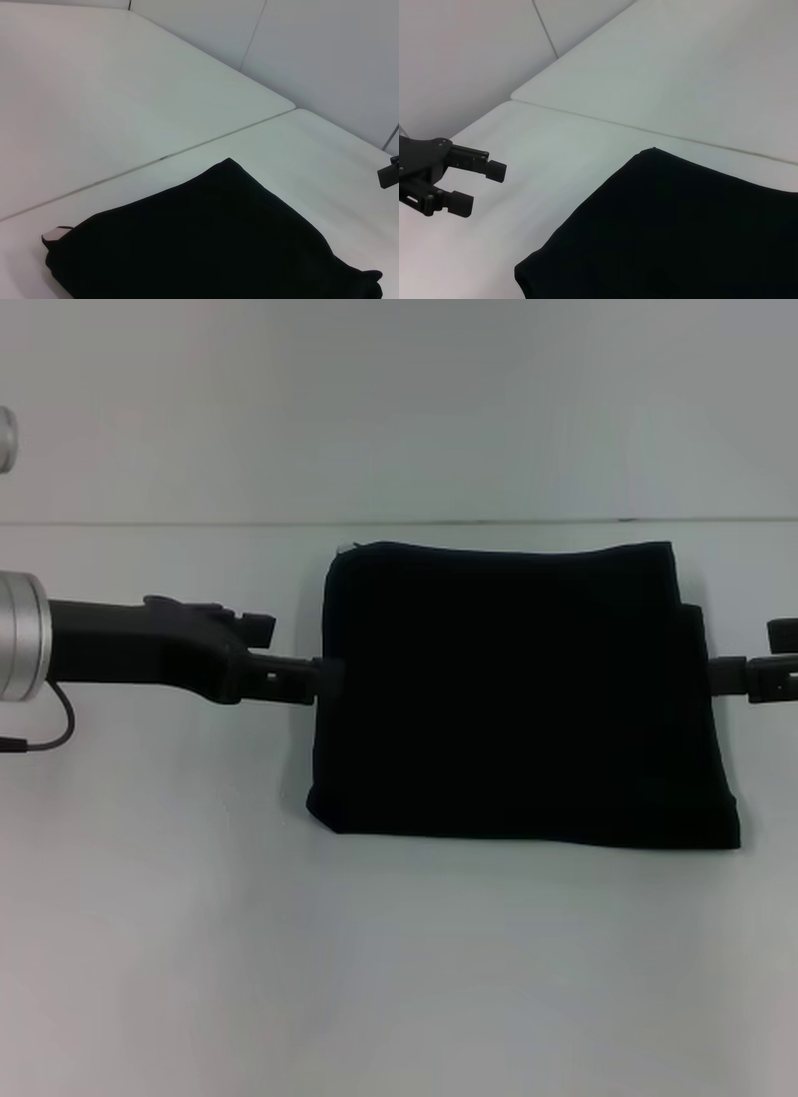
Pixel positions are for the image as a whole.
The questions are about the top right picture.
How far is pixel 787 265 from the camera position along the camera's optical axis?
326 mm

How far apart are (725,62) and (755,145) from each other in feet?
0.742

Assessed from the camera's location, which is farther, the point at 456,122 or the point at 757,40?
the point at 456,122

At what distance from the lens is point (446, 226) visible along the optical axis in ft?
1.791

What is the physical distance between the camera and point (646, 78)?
0.691 meters

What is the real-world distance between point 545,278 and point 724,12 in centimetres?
66.0

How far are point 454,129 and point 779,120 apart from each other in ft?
2.171

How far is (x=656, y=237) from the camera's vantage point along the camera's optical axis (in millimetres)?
396

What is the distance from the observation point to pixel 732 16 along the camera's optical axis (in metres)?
0.768

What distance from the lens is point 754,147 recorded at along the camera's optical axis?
0.454m

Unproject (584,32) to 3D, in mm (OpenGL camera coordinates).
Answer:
(-45, 309, -986)

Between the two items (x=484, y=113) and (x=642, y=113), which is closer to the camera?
(x=642, y=113)

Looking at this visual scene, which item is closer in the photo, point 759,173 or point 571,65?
point 759,173

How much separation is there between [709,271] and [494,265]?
0.820ft

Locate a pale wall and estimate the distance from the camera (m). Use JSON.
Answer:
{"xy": [461, 56], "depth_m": 0.807}

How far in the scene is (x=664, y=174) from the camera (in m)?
0.466

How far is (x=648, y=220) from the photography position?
1.368 feet

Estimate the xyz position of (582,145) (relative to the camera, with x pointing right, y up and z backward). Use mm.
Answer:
(-30, 8, -590)
